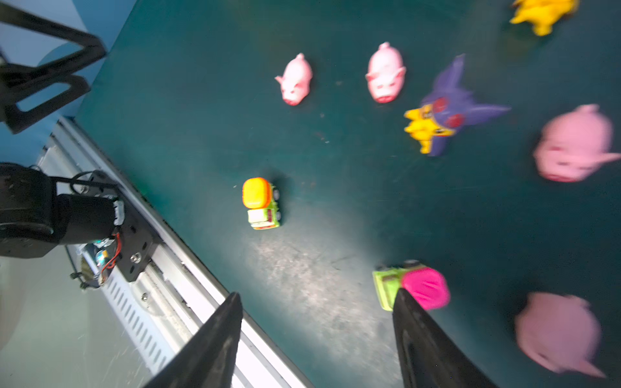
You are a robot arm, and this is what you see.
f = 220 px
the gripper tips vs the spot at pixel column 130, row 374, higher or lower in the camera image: higher
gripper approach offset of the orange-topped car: 0.127m
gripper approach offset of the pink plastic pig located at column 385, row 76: 0.167m
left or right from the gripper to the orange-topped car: left
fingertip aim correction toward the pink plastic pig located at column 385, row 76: right 0.069m, up 0.080m
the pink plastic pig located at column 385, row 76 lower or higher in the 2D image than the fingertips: higher
